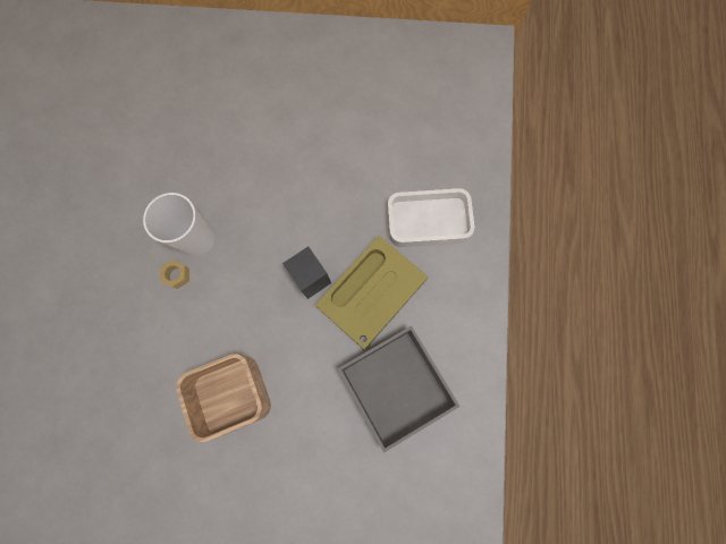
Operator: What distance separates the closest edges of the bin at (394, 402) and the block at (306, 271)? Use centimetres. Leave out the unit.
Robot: 12.2
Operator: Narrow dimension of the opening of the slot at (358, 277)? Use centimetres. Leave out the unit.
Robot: 2.9
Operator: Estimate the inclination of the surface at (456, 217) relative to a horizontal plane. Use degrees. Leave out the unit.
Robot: 0
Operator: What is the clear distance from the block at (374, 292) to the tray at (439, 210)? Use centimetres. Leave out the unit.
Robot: 1.0
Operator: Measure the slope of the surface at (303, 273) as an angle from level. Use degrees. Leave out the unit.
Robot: 0
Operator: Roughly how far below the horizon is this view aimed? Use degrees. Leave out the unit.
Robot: 77
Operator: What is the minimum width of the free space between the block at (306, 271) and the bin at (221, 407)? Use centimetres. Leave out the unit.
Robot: 12.4
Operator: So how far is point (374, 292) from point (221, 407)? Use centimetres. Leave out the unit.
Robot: 29.0
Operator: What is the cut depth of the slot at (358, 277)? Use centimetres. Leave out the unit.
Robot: 2.3
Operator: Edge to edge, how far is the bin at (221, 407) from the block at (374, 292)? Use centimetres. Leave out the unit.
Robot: 12.5
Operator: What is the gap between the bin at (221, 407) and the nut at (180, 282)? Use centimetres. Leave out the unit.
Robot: 14.1
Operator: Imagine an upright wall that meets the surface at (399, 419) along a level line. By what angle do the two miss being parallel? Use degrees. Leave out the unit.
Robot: 90
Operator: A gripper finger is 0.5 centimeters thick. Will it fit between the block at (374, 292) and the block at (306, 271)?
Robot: Yes
